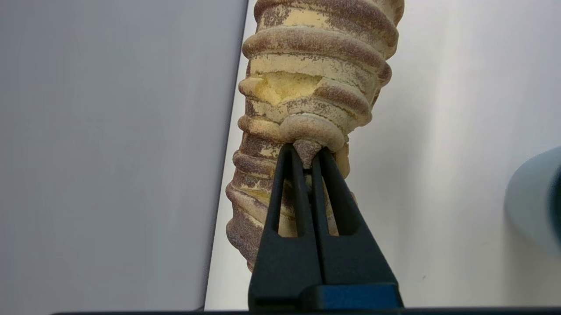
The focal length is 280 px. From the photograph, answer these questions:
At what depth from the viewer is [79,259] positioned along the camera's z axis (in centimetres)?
22.3

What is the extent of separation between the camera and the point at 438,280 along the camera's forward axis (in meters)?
0.218

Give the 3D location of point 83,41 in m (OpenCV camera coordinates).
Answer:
(-0.151, -0.090, 0.209)

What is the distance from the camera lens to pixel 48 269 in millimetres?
208

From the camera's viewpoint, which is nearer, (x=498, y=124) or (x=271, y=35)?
(x=271, y=35)

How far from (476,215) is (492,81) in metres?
0.103

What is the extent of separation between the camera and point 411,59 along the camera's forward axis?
0.800 feet

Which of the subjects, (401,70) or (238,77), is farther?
(238,77)

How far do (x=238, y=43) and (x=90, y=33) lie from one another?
17.1 cm

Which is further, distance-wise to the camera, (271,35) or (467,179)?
(467,179)

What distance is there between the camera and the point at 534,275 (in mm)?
191

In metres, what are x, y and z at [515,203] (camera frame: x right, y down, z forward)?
(0.160, 0.029, 0.193)

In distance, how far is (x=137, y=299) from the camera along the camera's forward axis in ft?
0.881

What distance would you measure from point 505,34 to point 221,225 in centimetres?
32.1

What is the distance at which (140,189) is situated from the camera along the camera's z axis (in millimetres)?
261

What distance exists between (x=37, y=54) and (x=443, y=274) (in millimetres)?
332

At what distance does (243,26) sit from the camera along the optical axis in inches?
13.86

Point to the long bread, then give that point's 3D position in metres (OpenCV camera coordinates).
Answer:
[307,79], at (0.008, -0.031, 0.106)
